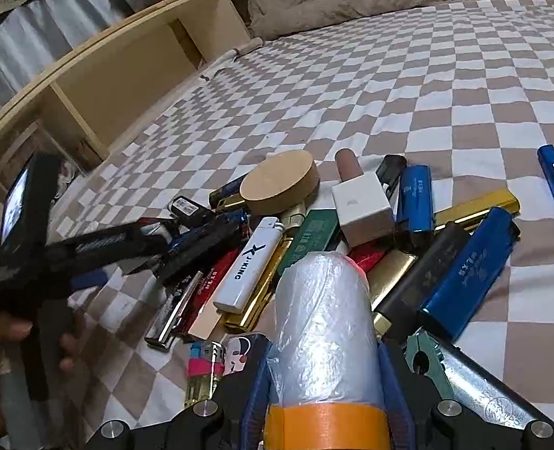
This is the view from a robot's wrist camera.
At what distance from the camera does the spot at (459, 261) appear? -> 13.6 cm
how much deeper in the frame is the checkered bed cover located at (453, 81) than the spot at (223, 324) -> 11.1 cm
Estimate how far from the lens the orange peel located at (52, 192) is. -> Not in this picture
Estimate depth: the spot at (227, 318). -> 18.9 cm
